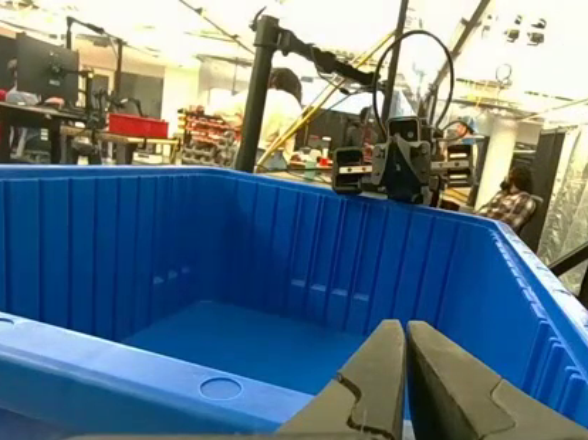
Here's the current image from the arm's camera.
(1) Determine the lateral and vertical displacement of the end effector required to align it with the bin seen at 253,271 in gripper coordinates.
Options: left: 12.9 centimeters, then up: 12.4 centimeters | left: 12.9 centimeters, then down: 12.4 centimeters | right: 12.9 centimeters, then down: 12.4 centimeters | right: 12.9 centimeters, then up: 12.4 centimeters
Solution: left: 12.9 centimeters, then down: 12.4 centimeters
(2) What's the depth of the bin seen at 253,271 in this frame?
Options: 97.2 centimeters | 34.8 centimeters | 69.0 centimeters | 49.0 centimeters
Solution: 49.0 centimeters
